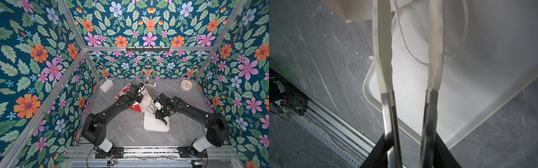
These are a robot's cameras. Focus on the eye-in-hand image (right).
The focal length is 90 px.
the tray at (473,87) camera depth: 16 cm
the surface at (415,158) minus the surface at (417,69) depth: 6 cm
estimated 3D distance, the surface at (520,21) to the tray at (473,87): 10 cm
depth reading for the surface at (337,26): 20 cm
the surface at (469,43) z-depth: 15 cm
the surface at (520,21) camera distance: 13 cm
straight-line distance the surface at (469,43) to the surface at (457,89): 7 cm
